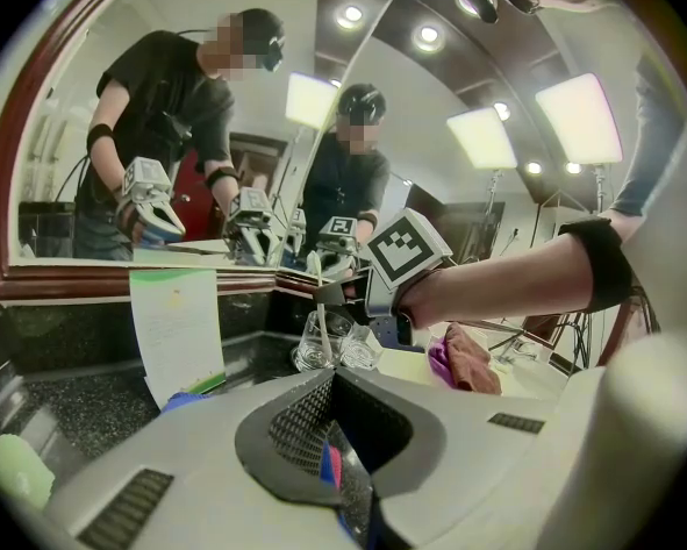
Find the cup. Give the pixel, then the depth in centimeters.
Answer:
[316,347], 24.0 centimeters

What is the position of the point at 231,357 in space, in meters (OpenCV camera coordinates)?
(-0.171, 0.128, 0.225)

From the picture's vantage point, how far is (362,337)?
12.45 inches

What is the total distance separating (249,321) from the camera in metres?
0.278

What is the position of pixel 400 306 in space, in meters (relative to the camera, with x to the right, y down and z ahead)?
(0.068, 0.037, 0.201)

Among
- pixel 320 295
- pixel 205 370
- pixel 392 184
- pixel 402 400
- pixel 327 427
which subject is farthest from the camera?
pixel 392 184

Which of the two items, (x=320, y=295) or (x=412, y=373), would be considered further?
(x=412, y=373)

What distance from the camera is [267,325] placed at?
0.316 meters

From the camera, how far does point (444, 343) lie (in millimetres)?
321

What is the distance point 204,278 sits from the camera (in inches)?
6.29

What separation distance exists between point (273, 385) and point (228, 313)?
21.5 centimetres

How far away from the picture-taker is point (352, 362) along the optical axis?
307 millimetres

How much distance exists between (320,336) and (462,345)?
286 millimetres

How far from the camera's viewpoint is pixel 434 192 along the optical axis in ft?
6.572

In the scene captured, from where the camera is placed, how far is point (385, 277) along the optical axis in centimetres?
18.3

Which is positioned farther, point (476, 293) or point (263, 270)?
point (263, 270)

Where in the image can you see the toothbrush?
(320, 312)

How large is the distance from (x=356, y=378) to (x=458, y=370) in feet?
0.865

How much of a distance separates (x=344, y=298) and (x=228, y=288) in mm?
166
